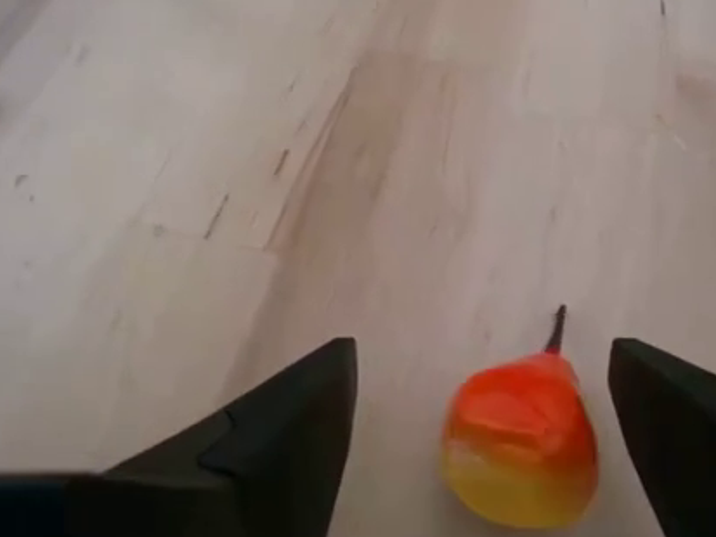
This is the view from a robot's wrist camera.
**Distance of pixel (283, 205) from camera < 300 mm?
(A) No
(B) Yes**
(B) Yes

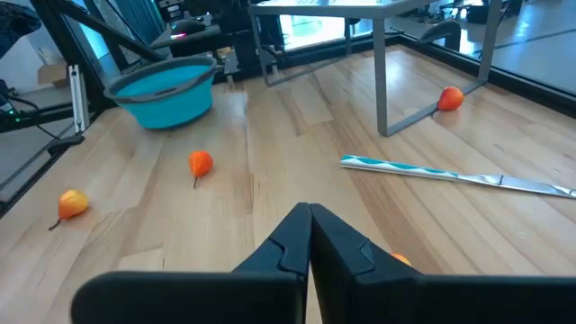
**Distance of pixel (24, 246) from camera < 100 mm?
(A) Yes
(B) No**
(B) No

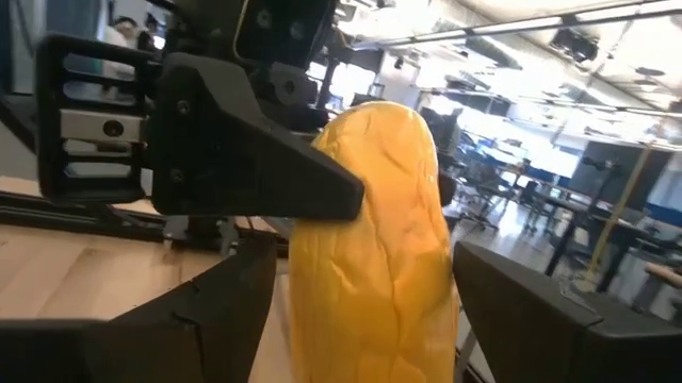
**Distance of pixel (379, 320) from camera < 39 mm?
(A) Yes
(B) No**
(B) No

